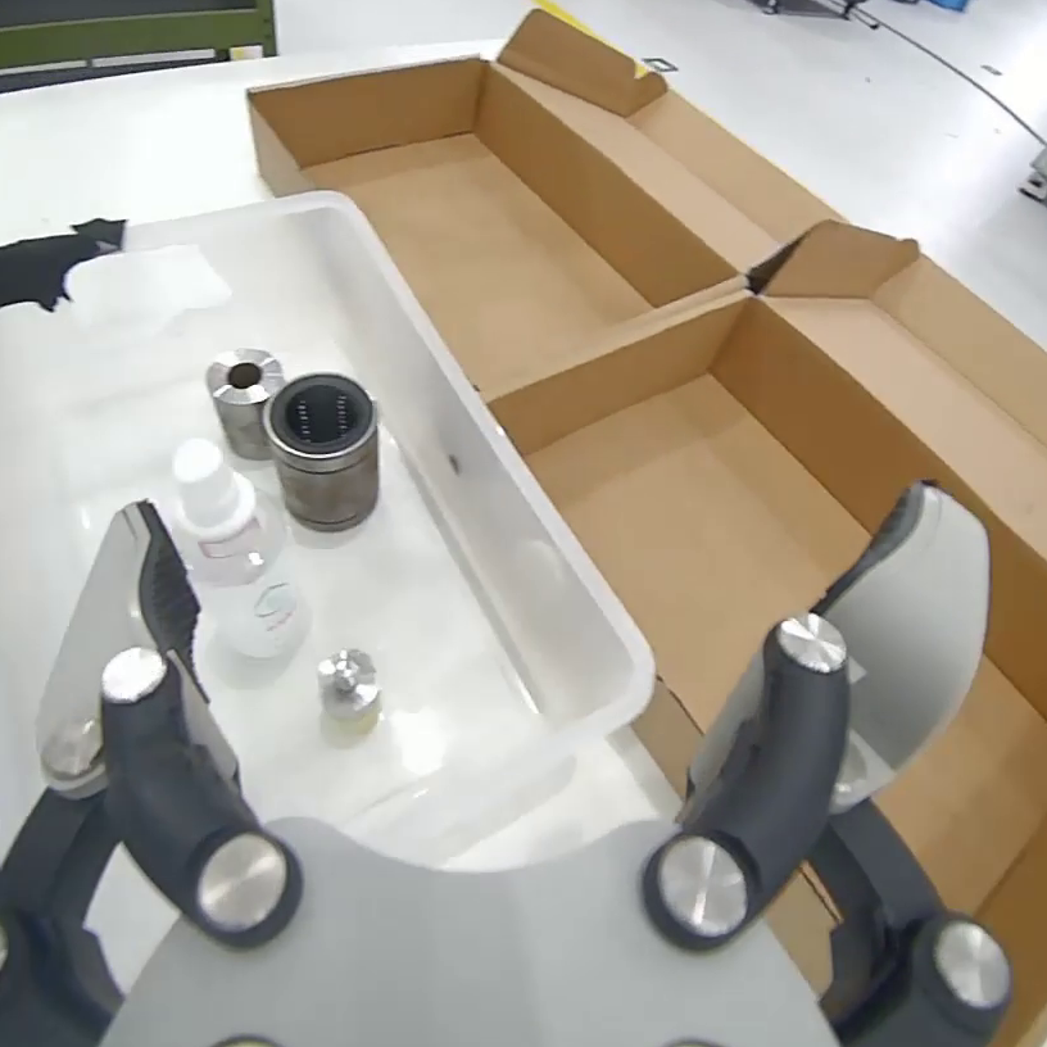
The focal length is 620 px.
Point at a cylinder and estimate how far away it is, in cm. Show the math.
Position in the image: (323, 418)
Edges: (310, 375), (348, 527)
Size in the image = √((348 − 310)² + (527 − 375)²) = 157 px
Actual size ≈ 8.0 cm
Distance = focal length × actual size / size in the image = 620 × 8.0 / 157 = 31.6 cm
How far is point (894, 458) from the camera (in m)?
0.347
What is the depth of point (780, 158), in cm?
198.0
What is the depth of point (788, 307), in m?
0.395
